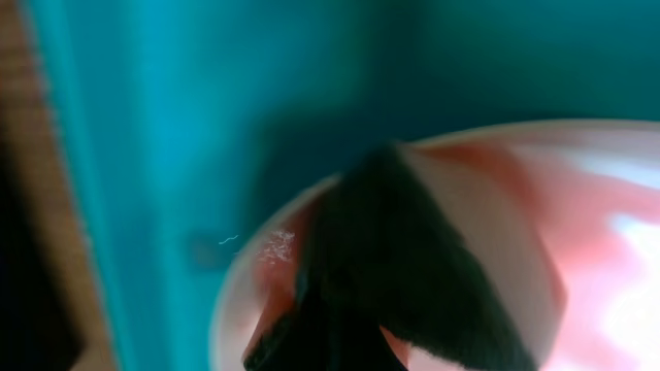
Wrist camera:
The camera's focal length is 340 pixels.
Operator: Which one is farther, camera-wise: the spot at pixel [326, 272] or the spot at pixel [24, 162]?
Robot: The spot at pixel [24, 162]
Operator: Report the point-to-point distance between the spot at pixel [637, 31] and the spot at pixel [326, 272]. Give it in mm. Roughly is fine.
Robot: 87 mm
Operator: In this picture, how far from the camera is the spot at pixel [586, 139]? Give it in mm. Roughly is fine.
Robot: 80 mm
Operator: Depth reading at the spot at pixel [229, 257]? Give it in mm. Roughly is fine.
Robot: 120 mm
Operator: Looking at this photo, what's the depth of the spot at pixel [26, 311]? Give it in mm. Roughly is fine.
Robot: 135 mm
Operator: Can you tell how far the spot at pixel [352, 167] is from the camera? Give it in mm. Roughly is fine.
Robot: 94 mm
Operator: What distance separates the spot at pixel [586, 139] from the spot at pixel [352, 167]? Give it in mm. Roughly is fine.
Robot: 58 mm
